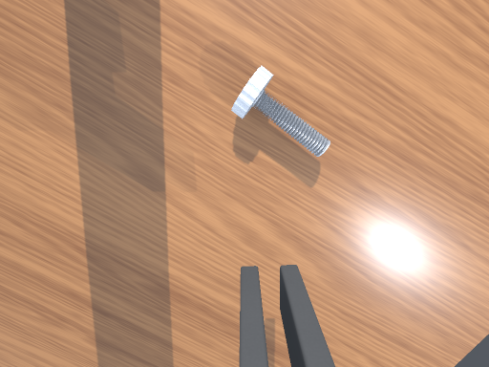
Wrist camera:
sideways alignment to the bolt (cm; positive means right): 0.8
axial distance tip to the bolt (cm): 4.4
